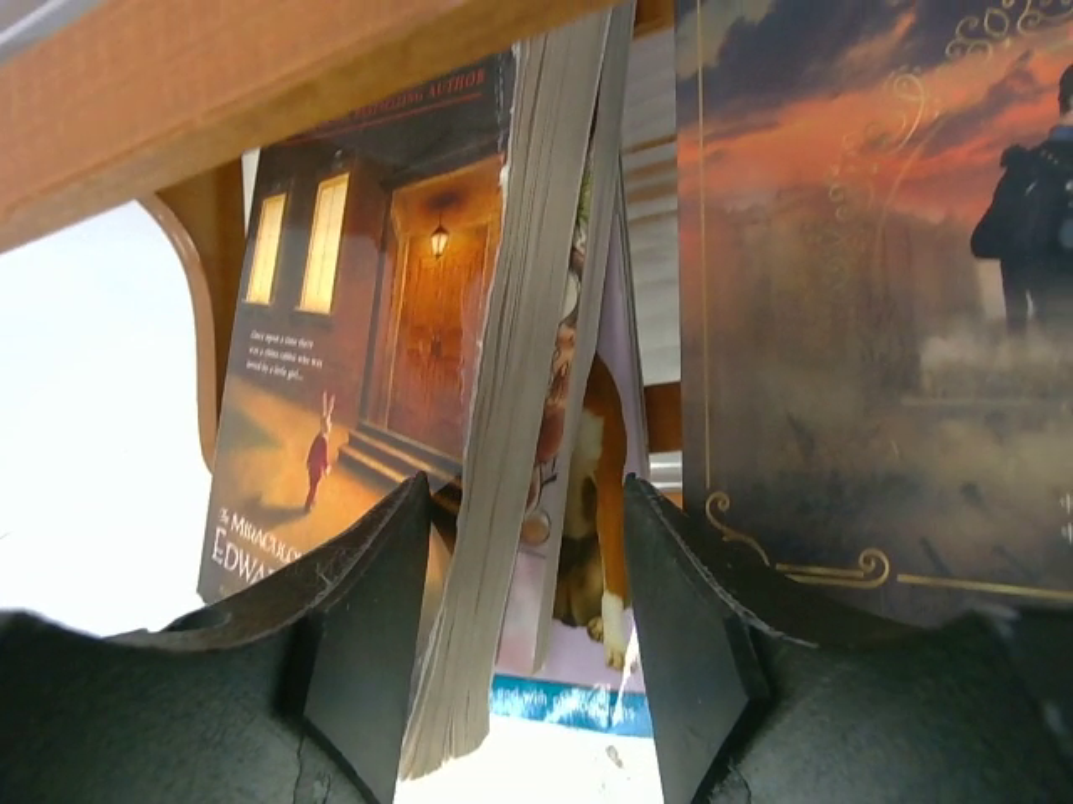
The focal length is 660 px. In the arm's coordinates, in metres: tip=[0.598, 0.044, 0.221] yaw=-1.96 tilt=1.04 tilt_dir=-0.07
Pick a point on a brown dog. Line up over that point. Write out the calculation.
Brown dog: at (592, 501)
Going straight down, the gripper lands at: (568, 491)
Offset right in the image ≈ 0.002 m
Offset up in the image ≈ -0.003 m
Image right, in the arm's axes = (cos(yaw), sin(yaw)) = (cos(-1.96), sin(-1.96)) = (-0.379, -0.925)
Image up, in the arm's axes = (-sin(yaw), cos(yaw)) = (0.925, -0.379)
Move = offset right * image right + offset up * image up = 0.002 * (-0.379, -0.925) + (-0.003) * (0.925, -0.379) = (-0.004, -0.001) m
Target = tip + move = (0.598, 0.044) + (-0.004, -0.001) = (0.594, 0.043) m
Length of the move = sqrt((-0.004)^2 + (-0.001)^2) = 0.004 m
Lined up before moving (within 0.02 m)? 0.004 < 0.02, so yes
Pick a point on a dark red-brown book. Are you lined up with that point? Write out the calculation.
Dark red-brown book: at (361, 319)
Going straight down, the gripper lands at: (568, 491)
Offset right in the image ≈ -0.057 m
Offset up in the image ≈ 0.049 m
Image right, in the arm's axes = (cos(yaw), sin(yaw)) = (cos(-1.96), sin(-1.96)) = (-0.379, -0.925)
Image up, in the arm's axes = (-sin(yaw), cos(yaw)) = (0.925, -0.379)
Move = offset right * image right + offset up * image up = -0.057 * (-0.379, -0.925) + 0.049 * (0.925, -0.379) = (0.067, 0.034) m
Target = tip + move = (0.598, 0.044) + (0.067, 0.034) = (0.665, 0.078) m
Length of the move = sqrt(0.067^2 + 0.034^2) = 0.075 m
Lined up (within 0.02 m)? 0.075 >= 0.02, so no
